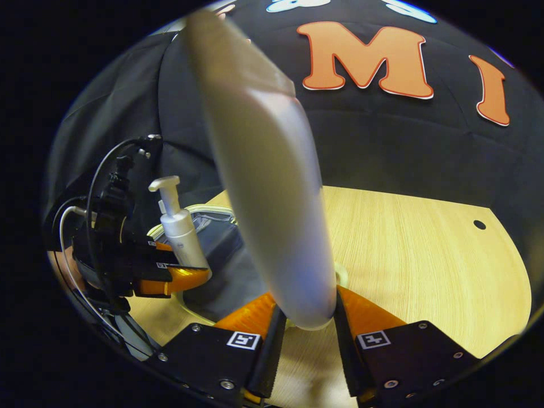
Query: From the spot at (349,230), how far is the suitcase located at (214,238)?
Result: 34.0 cm
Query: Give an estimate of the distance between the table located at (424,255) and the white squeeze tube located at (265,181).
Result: 45.1 cm
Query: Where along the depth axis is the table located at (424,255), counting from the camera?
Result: 29.9 cm
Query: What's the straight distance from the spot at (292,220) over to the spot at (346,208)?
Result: 51.1 cm
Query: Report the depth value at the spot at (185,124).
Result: 67.4 cm
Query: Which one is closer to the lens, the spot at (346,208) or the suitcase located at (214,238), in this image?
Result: the suitcase located at (214,238)
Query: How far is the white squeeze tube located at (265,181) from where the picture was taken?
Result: 5.8 cm
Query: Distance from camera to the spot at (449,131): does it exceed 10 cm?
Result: yes
